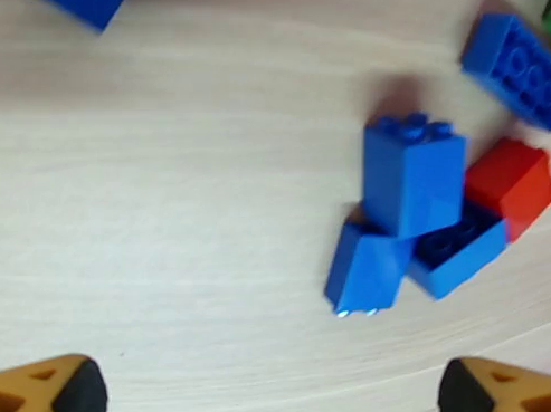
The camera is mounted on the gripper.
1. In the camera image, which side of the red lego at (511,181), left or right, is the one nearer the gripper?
left
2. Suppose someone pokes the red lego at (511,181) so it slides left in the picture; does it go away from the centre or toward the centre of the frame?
toward the centre
